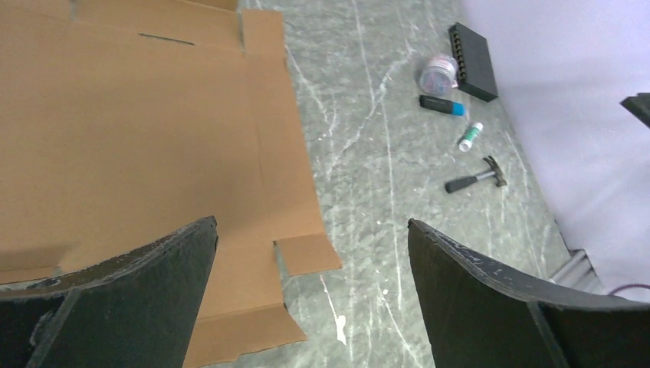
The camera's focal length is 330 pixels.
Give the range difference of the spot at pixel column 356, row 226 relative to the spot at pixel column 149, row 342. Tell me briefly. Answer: 36 cm farther.
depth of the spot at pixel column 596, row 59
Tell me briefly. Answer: It's 66 cm away.
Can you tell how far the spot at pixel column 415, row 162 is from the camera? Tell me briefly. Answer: It's about 55 cm away.
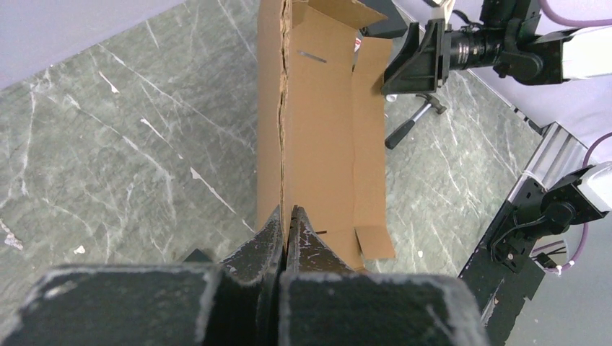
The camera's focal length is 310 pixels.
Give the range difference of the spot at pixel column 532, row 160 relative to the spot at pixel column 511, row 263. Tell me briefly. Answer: 11 cm farther.
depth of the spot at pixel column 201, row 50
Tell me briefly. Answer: It's 56 cm away.
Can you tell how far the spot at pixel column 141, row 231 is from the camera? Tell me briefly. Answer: It's about 43 cm away.
